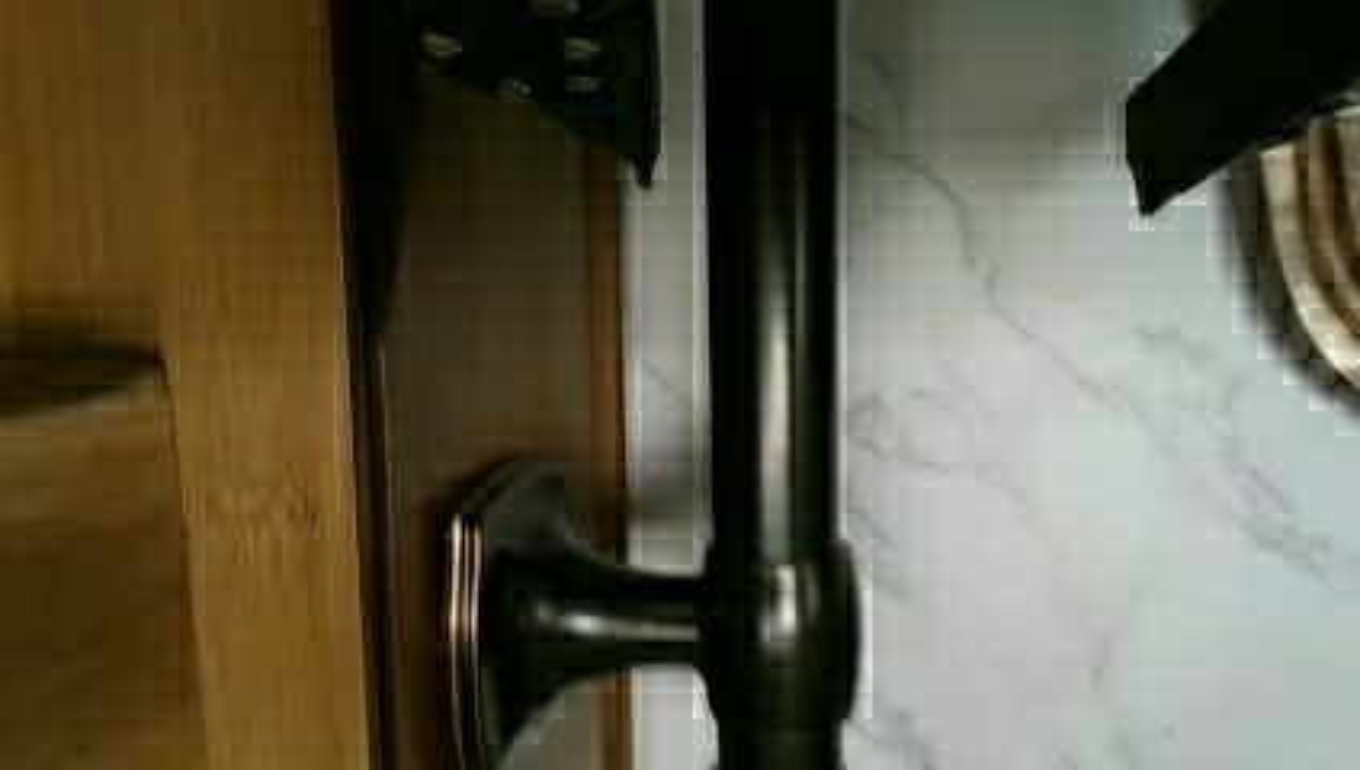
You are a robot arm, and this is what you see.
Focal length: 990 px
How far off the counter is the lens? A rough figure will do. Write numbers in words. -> Twenty-four centimetres.
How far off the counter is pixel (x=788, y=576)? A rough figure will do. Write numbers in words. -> Nine centimetres.
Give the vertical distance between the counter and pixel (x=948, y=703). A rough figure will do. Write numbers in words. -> Zero centimetres.
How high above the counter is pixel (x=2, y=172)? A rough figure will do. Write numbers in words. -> Thirteen centimetres.
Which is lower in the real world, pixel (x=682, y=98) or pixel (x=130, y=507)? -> Pixel (x=682, y=98).
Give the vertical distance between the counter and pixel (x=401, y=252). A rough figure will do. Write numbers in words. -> Eleven centimetres.
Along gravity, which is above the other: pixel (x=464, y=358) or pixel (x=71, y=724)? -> Pixel (x=71, y=724).
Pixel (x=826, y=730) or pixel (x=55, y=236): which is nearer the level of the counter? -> Pixel (x=826, y=730).
